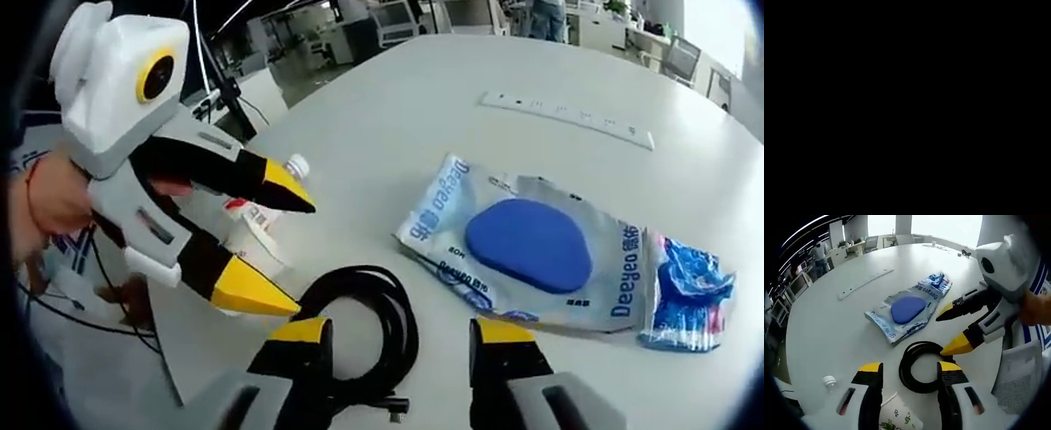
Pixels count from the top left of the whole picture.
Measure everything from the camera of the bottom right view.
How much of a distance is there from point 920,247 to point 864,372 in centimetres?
130.8

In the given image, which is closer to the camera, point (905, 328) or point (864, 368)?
point (864, 368)

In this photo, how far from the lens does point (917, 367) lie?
18.0 centimetres

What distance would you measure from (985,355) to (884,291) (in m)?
0.385

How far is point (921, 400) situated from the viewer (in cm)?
13.7

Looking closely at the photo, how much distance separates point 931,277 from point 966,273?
0.325m

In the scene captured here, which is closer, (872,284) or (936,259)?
(872,284)

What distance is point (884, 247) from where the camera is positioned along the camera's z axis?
2274mm

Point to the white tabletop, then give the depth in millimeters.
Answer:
[831, 332], 209 millimeters

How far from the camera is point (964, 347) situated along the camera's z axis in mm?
112

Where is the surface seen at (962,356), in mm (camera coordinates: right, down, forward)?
(127, 84, 194)

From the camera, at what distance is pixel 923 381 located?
0.163 meters

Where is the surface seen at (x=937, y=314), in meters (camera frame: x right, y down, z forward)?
(0.080, -0.022, 0.266)

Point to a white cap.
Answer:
(829, 381)

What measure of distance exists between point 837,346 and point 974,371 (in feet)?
1.164

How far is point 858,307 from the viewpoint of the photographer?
0.880ft

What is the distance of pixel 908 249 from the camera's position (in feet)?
2.460

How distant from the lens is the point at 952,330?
237 mm

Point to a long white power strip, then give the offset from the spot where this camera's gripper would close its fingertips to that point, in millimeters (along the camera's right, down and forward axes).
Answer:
[865, 283], offset (-190, -214, 223)

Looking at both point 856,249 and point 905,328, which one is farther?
point 856,249

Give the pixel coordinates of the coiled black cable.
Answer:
(921,366)
